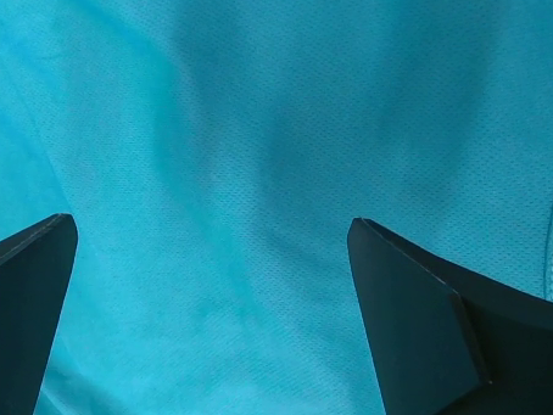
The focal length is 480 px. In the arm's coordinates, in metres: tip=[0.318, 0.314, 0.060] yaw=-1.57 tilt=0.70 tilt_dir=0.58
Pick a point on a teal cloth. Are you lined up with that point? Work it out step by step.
Teal cloth: pixel (217, 71)
Where the gripper would land if lowered straight down: (255, 190)
Offset right in the picture ≈ -0.015 m
Offset up in the picture ≈ 0.045 m
Picture right, in the arm's axes = (cos(yaw), sin(yaw)) = (cos(-1.57), sin(-1.57)) = (0.001, -1.000)
Picture up, in the arm's axes = (-sin(yaw), cos(yaw)) = (1.000, 0.001)
Move = offset right · picture right + offset up · picture up = -0.015 · (0.001, -1.000) + 0.045 · (1.000, 0.001) = (0.045, 0.015) m
Target = tip + move = (0.318, 0.314) + (0.045, 0.015) = (0.363, 0.329) m
Distance to move = √(0.045² + 0.015²) = 0.047 m
Lined up (within 0.02 m)? 0.047 ≥ 0.02, so no
